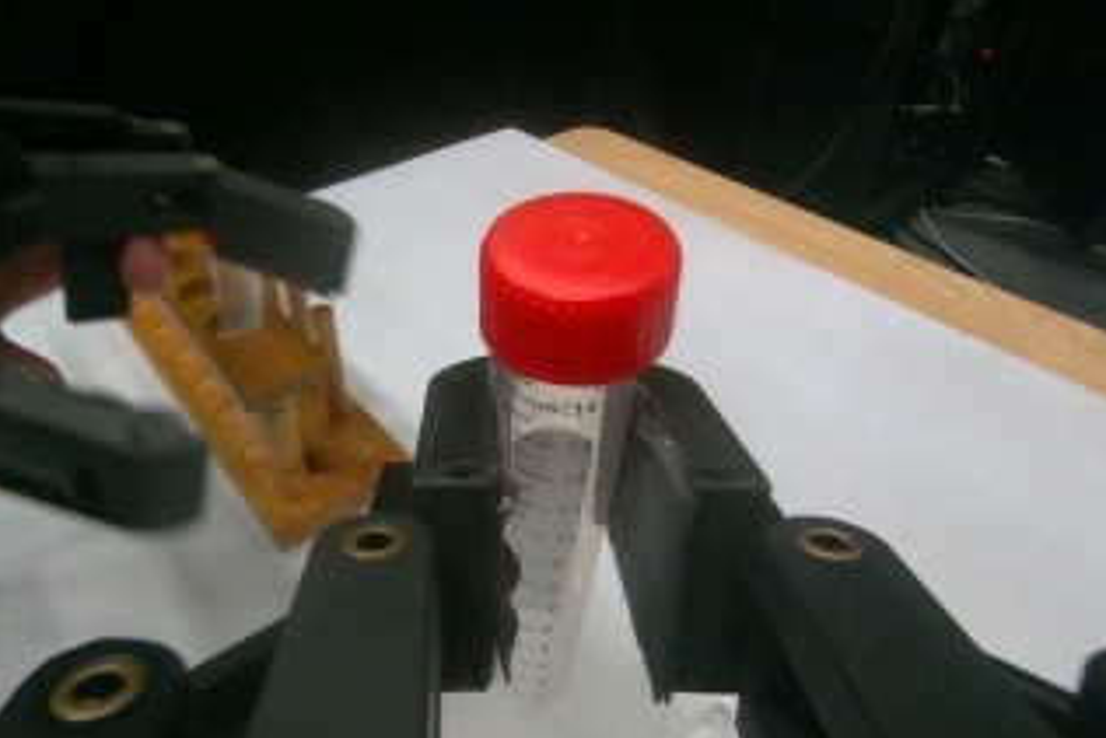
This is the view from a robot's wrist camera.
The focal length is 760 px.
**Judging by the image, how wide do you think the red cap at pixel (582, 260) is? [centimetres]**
About 1.9 cm across.

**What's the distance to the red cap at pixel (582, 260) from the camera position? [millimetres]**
About 74 mm.

